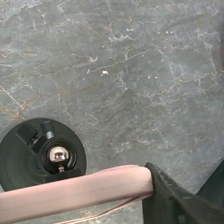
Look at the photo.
far object point (196, 187) vs the pink phone at pixel (76, 191) = point (196, 187)
closer: point (139, 35) or the stand at pixel (20, 169) = stand at pixel (20, 169)
further back: point (162, 45) or point (68, 164) = point (162, 45)
point (208, 40) depth (from camera) (m) = 0.478
point (70, 126) distance from viewpoint (m) = 0.385
the pink phone at pixel (76, 191) → point (162, 45) length (m) = 0.373
depth to point (21, 26) (m) = 0.395
direct distance the stand at pixel (20, 169)–point (70, 126) (m) = 0.087
